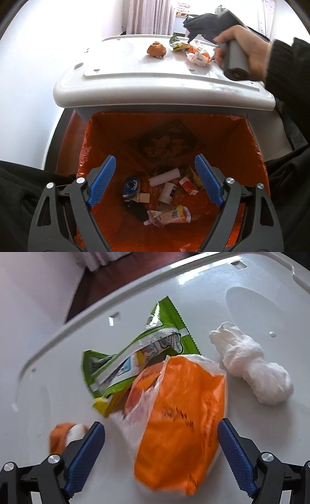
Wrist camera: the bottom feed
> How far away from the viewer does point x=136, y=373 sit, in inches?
In this image, the depth of point x=136, y=373 is roughly 5.7 in.
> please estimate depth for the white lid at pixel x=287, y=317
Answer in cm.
The white lid at pixel x=287, y=317 sits 14.9 cm from the camera.
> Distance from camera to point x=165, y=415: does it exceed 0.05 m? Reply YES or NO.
YES
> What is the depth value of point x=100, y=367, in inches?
The camera is separated from point x=100, y=367 by 7.0 in.
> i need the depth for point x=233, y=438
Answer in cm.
Point x=233, y=438 sits 8.6 cm from the camera.
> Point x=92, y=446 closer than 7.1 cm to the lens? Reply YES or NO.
NO
